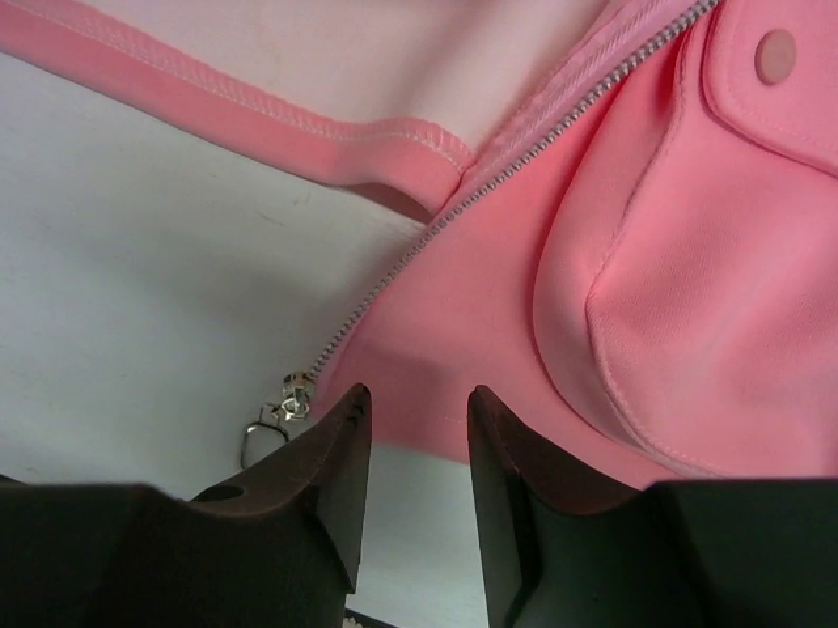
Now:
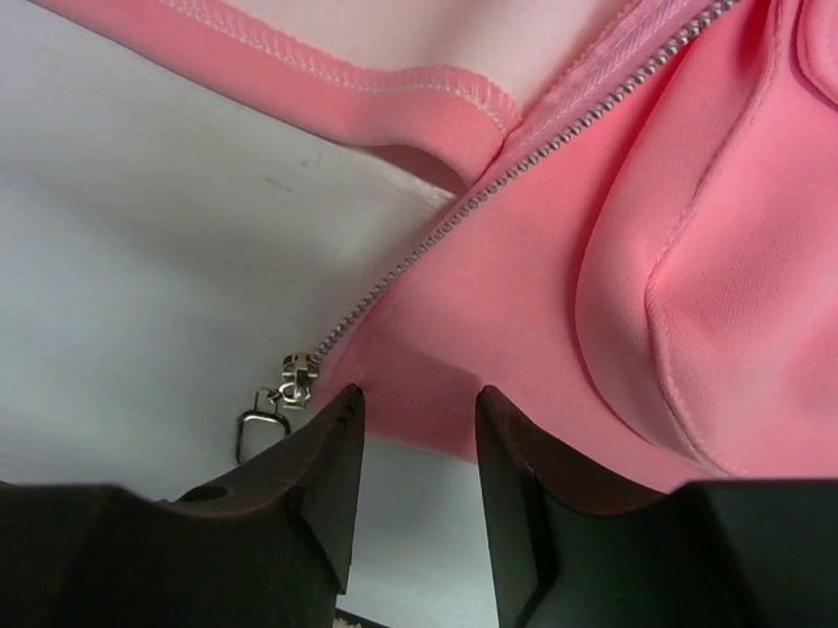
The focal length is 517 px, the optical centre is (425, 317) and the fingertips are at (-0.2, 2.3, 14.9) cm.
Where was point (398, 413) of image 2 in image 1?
[391, 416]
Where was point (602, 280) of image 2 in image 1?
[553, 291]
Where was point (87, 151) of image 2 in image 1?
[113, 200]
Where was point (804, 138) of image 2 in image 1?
[718, 164]
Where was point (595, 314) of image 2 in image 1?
[548, 321]
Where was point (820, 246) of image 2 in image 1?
[738, 256]
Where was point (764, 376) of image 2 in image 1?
[694, 368]
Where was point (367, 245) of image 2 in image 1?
[350, 270]
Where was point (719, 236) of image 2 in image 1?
[648, 250]
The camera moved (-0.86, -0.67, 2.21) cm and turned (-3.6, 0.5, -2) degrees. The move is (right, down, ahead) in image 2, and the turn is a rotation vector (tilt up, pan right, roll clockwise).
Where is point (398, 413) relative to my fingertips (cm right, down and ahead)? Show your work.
Same point in image 1: (391, 416)
Lens distortion: small
Without the rotation = (391, 416) rotated by (3.6, -0.5, 2) degrees = (384, 381)
Disparity in y = 381 - 413 = -32 px
Pixels from centre = 381 - 317 = 64 px
Depth = (focal length * move down - pixels from centre * move ahead) / disparity = (517 * (-0.67) - 64 * 2.21) / (-32) = (-346.39 - 141.44) / (-32) = -487.83 / (-32) = 15.2 cm
Right of the camera = (x - centre x) * depth / focal length = (398 - 425) * 15.2 / 517 = -0.8 cm
Down from the camera = (y - centre y) * depth / focal length = (413 - 317) * 15.2 / 517 = 2.8 cm
From the fingertips = (right, down, depth) - fingertips = (-0.8, 2.8, 15.2) - (-0.2, 2.3, 14.9) = (-0.6, 0.5, 0.3) cm
Between the fingers? yes
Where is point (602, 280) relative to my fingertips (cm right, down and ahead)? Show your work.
Same point in image 1: (553, 291)
Lens distortion: small
Without the rotation = (553, 291) rotated by (3.6, -0.5, 2) degrees = (550, 263)
Disparity in x = 550 - 602 = -52 px
Pixels from centre = 550 - 425 = 125 px
Depth = (focal length * move right - pixels from centre * move ahead) / disparity = (517 * (-0.86) - 125 * 2.21) / (-52) = (-444.62 - 276.25) / (-52) = -720.87 / (-52) = 13.9 cm
Right of the camera = (x - centre x) * depth / focal length = (602 - 425) * 13.9 / 517 = 4.8 cm
Down from the camera = (y - centre y) * depth / focal length = (280 - 317) * 13.9 / 517 = -1.0 cm
From the fingertips = (right, down, depth) - fingertips = (4.8, -1.0, 13.9) - (-0.2, 2.3, 14.9) = (5.0, -3.3, -1.0) cm
Between the fingers? no
